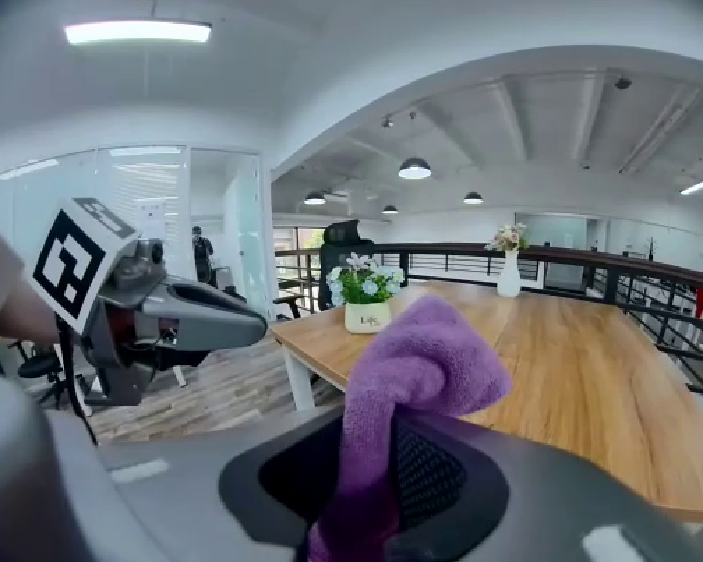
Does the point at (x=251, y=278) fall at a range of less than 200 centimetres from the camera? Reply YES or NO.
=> NO
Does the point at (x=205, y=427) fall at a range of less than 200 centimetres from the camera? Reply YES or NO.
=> YES
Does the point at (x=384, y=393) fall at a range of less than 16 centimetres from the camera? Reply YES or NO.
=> YES
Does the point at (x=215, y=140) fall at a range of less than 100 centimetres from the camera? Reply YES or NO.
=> NO
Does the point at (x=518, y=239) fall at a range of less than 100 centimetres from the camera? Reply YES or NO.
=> YES
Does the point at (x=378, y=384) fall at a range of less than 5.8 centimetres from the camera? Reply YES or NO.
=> NO
